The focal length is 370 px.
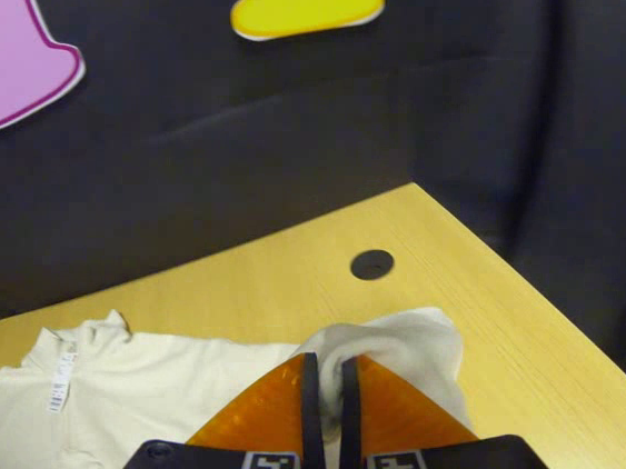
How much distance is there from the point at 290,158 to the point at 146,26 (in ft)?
0.832

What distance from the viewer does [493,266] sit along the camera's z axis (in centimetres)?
37.2

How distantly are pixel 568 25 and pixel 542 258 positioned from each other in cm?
44.1

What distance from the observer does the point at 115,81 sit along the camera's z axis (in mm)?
288

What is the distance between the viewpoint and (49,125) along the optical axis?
285 mm

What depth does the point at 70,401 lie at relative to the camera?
1.013 feet

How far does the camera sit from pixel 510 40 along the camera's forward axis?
374 mm

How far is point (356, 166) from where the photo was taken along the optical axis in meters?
0.488

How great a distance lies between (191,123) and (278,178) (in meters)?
0.144

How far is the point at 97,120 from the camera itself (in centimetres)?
30.8

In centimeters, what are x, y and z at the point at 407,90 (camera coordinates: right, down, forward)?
(12.4, -21.2, 41.9)

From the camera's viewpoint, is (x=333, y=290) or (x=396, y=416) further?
(x=333, y=290)

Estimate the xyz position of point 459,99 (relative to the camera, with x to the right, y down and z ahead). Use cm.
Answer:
(21.1, -21.6, 44.6)

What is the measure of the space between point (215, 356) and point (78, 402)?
197 millimetres

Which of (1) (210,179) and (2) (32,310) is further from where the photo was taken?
(2) (32,310)

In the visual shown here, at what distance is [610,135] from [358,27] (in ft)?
1.265

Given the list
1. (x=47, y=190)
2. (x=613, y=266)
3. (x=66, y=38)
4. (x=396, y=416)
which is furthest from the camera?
(x=613, y=266)

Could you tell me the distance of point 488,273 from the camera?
366 mm

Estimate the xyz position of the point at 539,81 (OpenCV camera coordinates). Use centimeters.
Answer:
(33.3, -24.5, 39.8)

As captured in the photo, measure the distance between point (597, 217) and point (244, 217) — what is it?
54.0 centimetres

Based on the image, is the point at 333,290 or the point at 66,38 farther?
the point at 333,290

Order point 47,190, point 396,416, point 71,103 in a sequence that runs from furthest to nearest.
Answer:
1. point 47,190
2. point 71,103
3. point 396,416

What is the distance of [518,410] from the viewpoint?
23.3 centimetres
